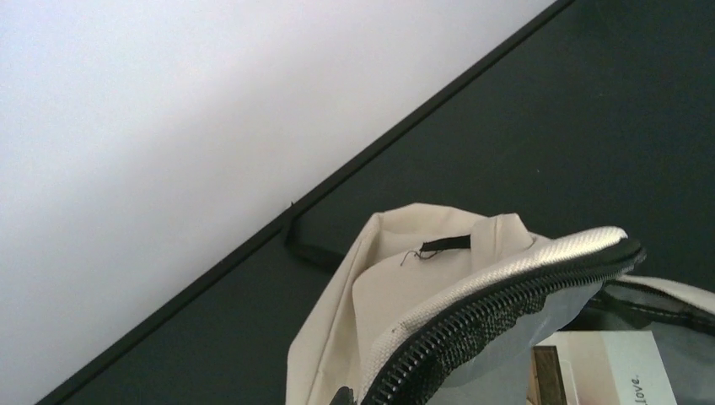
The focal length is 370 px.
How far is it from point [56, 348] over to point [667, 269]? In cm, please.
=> 67.5 centimetres
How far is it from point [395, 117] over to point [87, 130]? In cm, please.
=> 38.5 centimetres
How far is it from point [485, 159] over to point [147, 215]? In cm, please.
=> 41.1 centimetres
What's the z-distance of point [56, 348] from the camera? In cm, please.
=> 43.7 centimetres
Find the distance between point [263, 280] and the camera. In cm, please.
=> 46.2 centimetres
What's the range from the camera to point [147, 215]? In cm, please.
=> 40.9 centimetres
